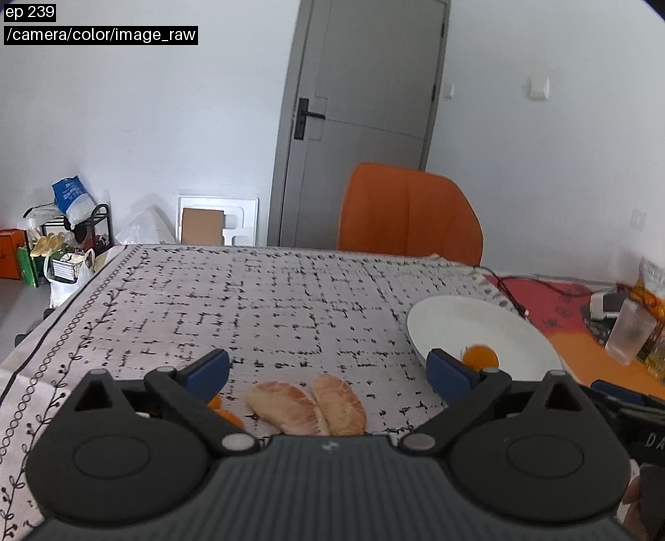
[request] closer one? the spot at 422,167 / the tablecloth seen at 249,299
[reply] tablecloth seen at 249,299
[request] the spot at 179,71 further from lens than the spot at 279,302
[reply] yep
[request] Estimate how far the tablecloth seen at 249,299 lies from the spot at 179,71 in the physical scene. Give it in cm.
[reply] 159.2
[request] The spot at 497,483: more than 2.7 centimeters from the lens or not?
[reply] yep
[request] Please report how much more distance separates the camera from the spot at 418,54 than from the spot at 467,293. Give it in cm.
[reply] 91.0
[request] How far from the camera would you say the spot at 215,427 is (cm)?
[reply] 6.3
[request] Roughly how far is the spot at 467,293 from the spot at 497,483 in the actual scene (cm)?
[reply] 50.0
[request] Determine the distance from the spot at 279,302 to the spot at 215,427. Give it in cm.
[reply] 32.7
